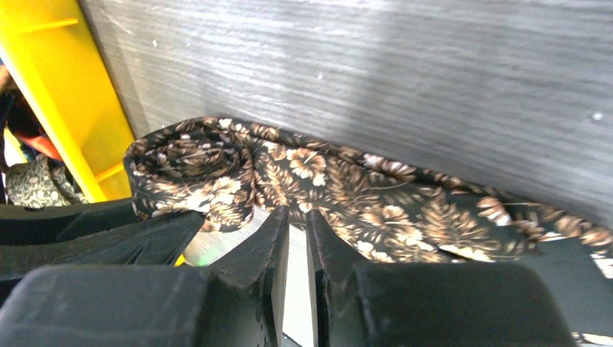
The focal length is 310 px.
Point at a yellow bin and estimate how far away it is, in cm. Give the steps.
Location: (50, 56)
Opposite edges: (34, 111), (109, 79)
Apparent span = sqrt((109 - 34)^2 + (111 - 79)^2) = 82 px
Real span ≈ 6.1 cm
Depth = focal length * real span / apparent span = 310 * 6.1 / 82 = 23.1 cm
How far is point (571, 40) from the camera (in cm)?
8.4
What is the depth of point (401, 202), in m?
0.13
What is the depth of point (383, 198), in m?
0.14
